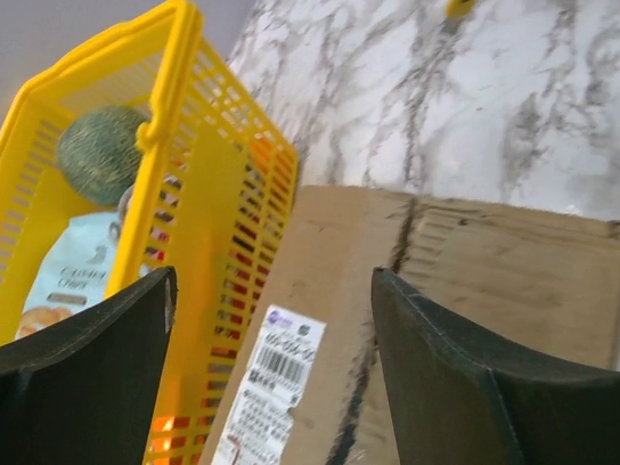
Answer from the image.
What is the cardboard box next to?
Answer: The cardboard box is next to a yellow basket.
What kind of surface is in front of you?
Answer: A white surface with grey marble-like veins
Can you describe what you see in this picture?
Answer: Two dark gripper fingers reach over a brown cardboard box with a white label, beside a yellow plastic basket holding a few items on a marbled surface.
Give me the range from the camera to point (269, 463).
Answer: 236 mm
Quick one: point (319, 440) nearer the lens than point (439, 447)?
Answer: no
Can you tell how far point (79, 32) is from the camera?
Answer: 571 mm
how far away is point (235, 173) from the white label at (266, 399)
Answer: 245 mm
